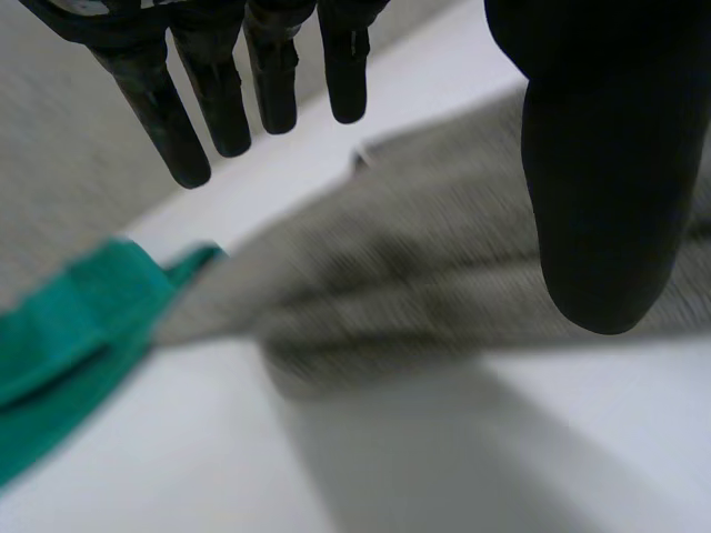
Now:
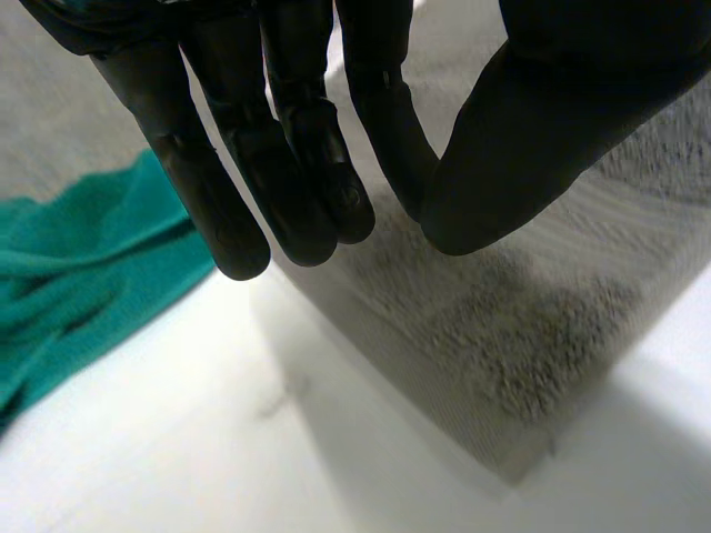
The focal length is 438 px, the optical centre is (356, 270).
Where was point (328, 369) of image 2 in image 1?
out of view
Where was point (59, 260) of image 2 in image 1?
out of view
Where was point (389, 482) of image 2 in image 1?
out of view
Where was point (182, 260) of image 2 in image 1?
[42, 426]
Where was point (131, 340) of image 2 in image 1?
out of view
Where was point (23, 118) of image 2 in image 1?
out of view
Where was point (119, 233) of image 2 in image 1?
out of view
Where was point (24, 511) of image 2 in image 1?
out of view
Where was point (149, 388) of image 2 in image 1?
out of view
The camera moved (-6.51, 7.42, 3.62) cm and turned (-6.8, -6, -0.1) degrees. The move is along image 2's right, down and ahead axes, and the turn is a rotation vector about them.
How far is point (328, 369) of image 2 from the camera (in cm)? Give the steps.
Same point in image 1: out of view, so can't triangulate
Depth: about 17.5 cm
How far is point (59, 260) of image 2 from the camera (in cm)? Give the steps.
Same point in image 1: out of view, so can't triangulate
Depth: about 29.7 cm
